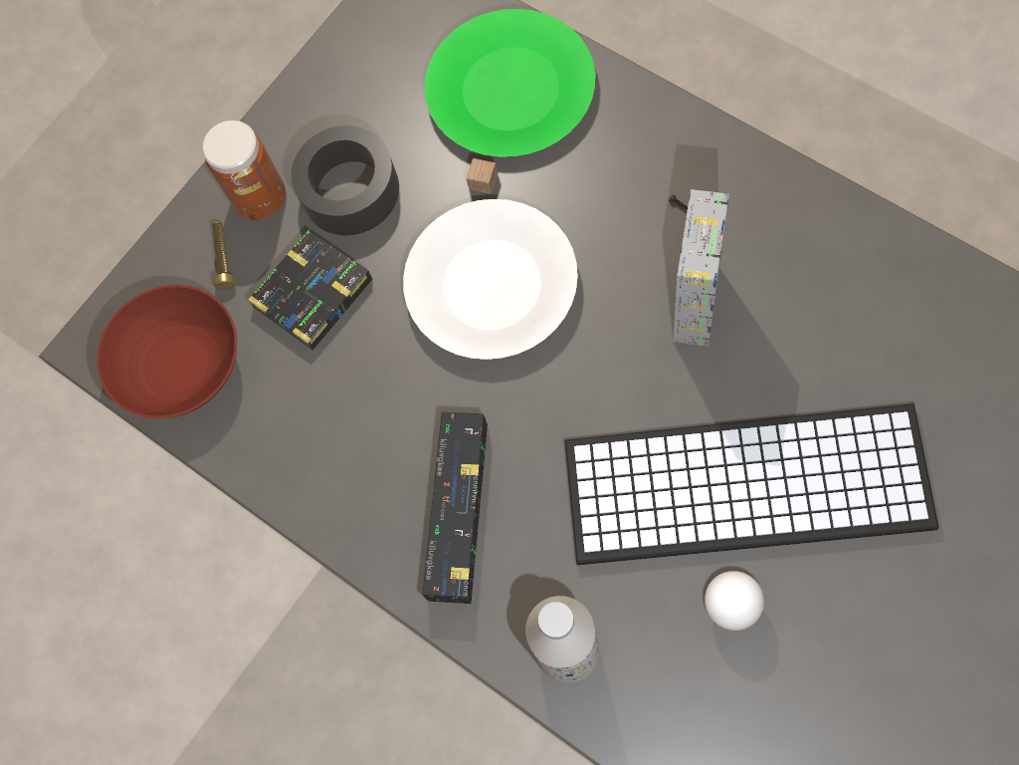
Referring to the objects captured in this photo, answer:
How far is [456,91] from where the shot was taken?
4.900 ft

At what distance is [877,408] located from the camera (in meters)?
1.306

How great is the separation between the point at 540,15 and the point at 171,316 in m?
0.550

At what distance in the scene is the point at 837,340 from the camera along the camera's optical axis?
53.17 inches

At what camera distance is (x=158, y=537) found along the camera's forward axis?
2241 mm

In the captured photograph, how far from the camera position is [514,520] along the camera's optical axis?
1318mm

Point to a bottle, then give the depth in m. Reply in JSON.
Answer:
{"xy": [562, 638], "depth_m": 1.109}

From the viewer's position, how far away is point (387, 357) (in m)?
1.394

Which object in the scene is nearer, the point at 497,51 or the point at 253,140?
the point at 253,140

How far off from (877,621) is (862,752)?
4.94 inches

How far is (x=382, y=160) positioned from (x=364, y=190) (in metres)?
0.041

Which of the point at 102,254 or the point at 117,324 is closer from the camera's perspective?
the point at 117,324

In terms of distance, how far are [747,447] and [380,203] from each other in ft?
1.579

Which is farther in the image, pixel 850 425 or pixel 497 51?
pixel 497 51

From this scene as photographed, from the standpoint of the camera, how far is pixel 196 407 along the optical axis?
1347 mm

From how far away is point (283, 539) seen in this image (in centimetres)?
221.7

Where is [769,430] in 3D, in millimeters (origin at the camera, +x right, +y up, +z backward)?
(265, -49, -1307)

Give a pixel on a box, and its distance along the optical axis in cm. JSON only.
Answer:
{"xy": [700, 266], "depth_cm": 121.1}

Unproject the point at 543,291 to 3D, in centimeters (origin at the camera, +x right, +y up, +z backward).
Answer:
(3.7, 9.9, -139.6)
